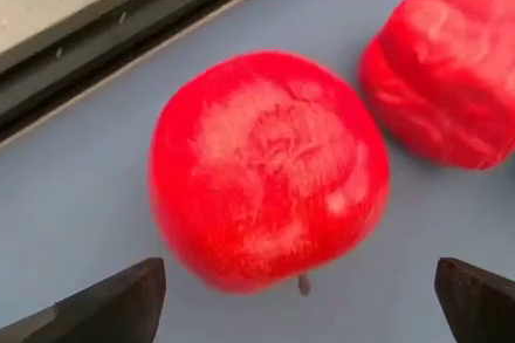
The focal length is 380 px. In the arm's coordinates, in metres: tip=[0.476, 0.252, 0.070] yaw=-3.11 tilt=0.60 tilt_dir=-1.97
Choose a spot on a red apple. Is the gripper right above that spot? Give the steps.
Red apple: at (268, 167)
Going straight down, the gripper lands at: (300, 278)
Error right in the image ~ -0.012 m
Error up in the image ~ 0.029 m
Image right, in the arm's axes = (cos(yaw), sin(yaw)) = (cos(-3.11), sin(-3.11)) = (-1.000, -0.032)
Image up, in the arm's axes = (-sin(yaw), cos(yaw)) = (0.032, -1.000)
Move = error right * image right + error up * image up = -0.012 * (-1.000, -0.032) + 0.029 * (0.032, -1.000) = (0.013, -0.029) m
Target = tip + move = (0.476, 0.252) + (0.013, -0.029) = (0.489, 0.223) m
Length of the move = sqrt(0.013**2 + (-0.029)**2) = 0.032 m
Lined up (within 0.02 m)? 0.032 >= 0.02, so no
